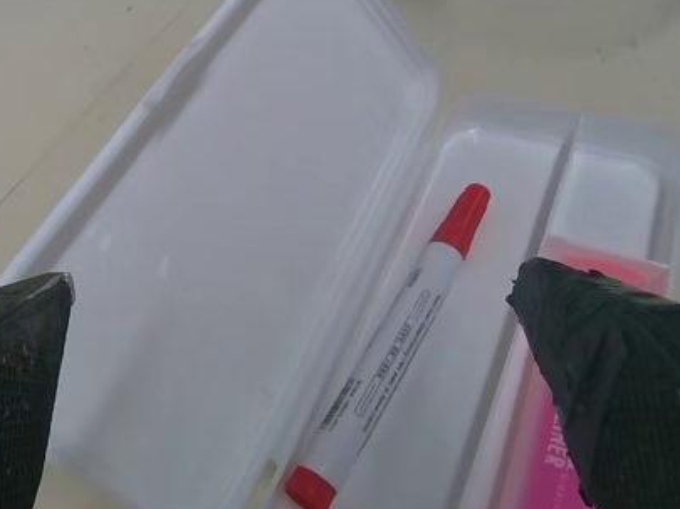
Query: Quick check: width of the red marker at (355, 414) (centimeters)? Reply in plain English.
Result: The true width of the red marker at (355, 414) is 1.4 cm.
